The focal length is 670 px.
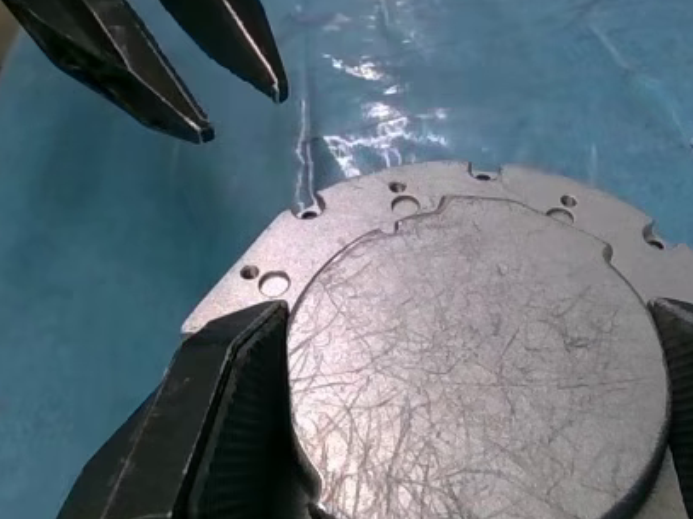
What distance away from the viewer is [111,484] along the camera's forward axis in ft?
0.215

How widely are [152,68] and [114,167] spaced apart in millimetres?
102

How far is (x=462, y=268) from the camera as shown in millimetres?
101

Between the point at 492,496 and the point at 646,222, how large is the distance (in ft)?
0.195

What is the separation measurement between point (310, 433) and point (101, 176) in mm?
166

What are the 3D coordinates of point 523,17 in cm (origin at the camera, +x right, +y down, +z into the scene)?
(6.3, -8.7, 23.7)

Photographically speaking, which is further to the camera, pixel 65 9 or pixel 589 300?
pixel 65 9

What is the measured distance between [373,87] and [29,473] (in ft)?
0.499

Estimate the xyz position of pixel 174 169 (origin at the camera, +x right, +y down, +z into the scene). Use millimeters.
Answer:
(-55, -29, 220)

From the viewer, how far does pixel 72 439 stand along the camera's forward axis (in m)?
0.162

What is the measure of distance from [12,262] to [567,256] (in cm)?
17.0

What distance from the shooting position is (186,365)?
0.082 metres

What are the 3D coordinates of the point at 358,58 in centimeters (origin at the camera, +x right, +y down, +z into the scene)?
(0.4, -7.2, 24.1)

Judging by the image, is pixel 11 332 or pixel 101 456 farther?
pixel 11 332

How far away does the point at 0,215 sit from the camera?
0.224 metres

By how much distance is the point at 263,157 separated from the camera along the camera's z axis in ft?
0.710

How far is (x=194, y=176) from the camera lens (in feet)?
0.707

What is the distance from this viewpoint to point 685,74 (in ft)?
0.662

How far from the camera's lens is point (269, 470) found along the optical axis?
0.281 ft

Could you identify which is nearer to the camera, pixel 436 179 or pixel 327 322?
pixel 327 322

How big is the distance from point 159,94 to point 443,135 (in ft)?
0.328

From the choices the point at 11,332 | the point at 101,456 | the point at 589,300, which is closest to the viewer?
the point at 101,456

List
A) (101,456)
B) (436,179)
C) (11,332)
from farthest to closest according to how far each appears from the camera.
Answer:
1. (11,332)
2. (436,179)
3. (101,456)
